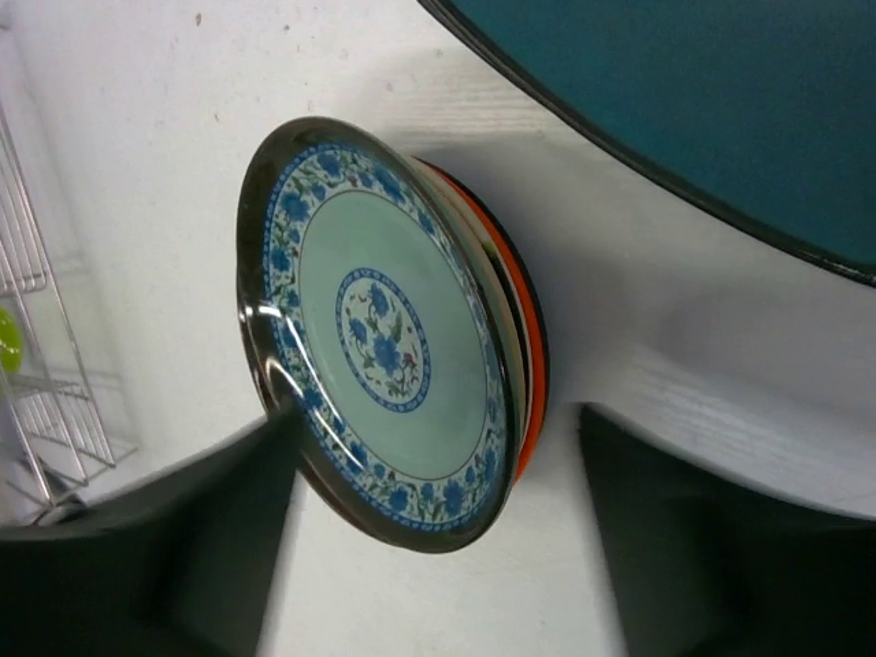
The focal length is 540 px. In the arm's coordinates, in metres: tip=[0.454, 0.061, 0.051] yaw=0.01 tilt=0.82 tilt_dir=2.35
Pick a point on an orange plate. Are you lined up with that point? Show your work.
Orange plate: pixel (538, 381)
Going straight down, the gripper lands at: (482, 390)
Offset right in the image ~ 0.011 m
Offset up in the image ~ 0.000 m
Image right, in the arm's axes = (cos(yaw), sin(yaw)) = (cos(0.01), sin(0.01)) = (1.000, 0.010)
Image up, in the arm's axes = (-sin(yaw), cos(yaw)) = (-0.010, 1.000)
Move = offset right * image right + offset up * image up = 0.011 * (1.000, 0.010) + 0.000 * (-0.010, 1.000) = (0.011, 0.000) m
New position = tip + move = (0.454, 0.061) + (0.011, 0.000) = (0.465, 0.061) m
Length of the move = sqrt(0.011**2 + 0.000**2) = 0.011 m
Lined up (within 0.02 m)? 0.011 < 0.02, so yes
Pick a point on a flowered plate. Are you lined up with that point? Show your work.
Flowered plate: pixel (383, 336)
Going straight down, the gripper lands at: (482, 390)
Offset right in the image ~ -0.052 m
Offset up in the image ~ 0.006 m
Image right, in the arm's axes = (cos(yaw), sin(yaw)) = (cos(0.01), sin(0.01)) = (1.000, 0.010)
Image up, in the arm's axes = (-sin(yaw), cos(yaw)) = (-0.010, 1.000)
Move = offset right * image right + offset up * image up = -0.052 * (1.000, 0.010) + 0.006 * (-0.010, 1.000) = (-0.052, 0.005) m
New position = tip + move = (0.454, 0.061) + (-0.052, 0.005) = (0.402, 0.066) m
Length of the move = sqrt((-0.052)**2 + 0.005**2) = 0.052 m
Lined up (within 0.02 m)? 0.052 >= 0.02, so no
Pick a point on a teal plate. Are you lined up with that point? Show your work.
Teal plate: pixel (712, 96)
Going straight down, the gripper lands at: (482, 390)
Offset right in the image ~ 0.054 m
Offset up in the image ~ 0.080 m
Image right, in the arm's axes = (cos(yaw), sin(yaw)) = (cos(0.01), sin(0.01)) = (1.000, 0.010)
Image up, in the arm's axes = (-sin(yaw), cos(yaw)) = (-0.010, 1.000)
Move = offset right * image right + offset up * image up = 0.054 * (1.000, 0.010) + 0.080 * (-0.010, 1.000) = (0.053, 0.081) m
New position = tip + move = (0.454, 0.061) + (0.053, 0.081) = (0.507, 0.142) m
Length of the move = sqrt(0.053**2 + 0.081**2) = 0.097 m
Lined up (within 0.02 m)? 0.097 >= 0.02, so no
